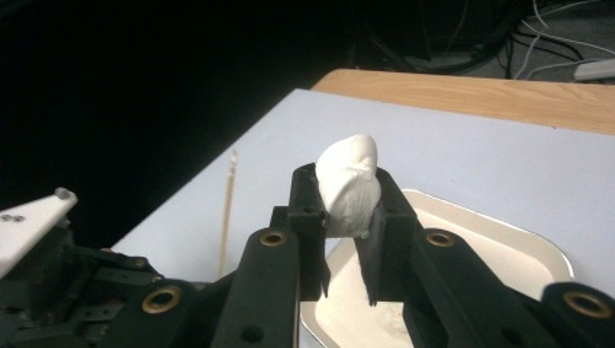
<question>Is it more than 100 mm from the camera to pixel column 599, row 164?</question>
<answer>Yes</answer>
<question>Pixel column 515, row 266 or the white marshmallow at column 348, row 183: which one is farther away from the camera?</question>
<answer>pixel column 515, row 266</answer>
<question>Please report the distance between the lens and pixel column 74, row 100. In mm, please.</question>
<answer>705</answer>
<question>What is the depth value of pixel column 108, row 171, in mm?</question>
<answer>761</answer>
